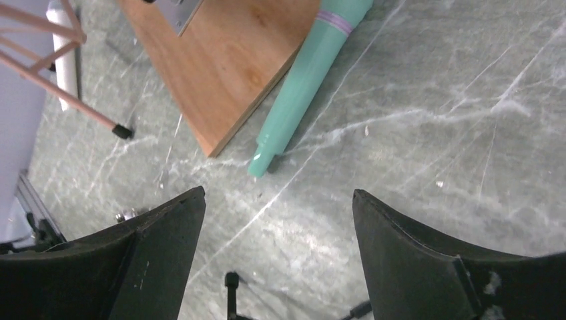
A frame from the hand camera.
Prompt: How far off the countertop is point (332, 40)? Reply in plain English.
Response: Its height is 2.8 centimeters.

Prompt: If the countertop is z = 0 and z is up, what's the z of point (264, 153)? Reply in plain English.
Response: Its height is 2.6 centimeters.

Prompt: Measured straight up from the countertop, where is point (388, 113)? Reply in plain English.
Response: It's 0.0 centimeters up.

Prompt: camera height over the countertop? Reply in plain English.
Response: It's 26.6 centimeters up.

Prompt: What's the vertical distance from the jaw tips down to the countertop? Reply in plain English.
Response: The tips are 14.2 centimeters up.

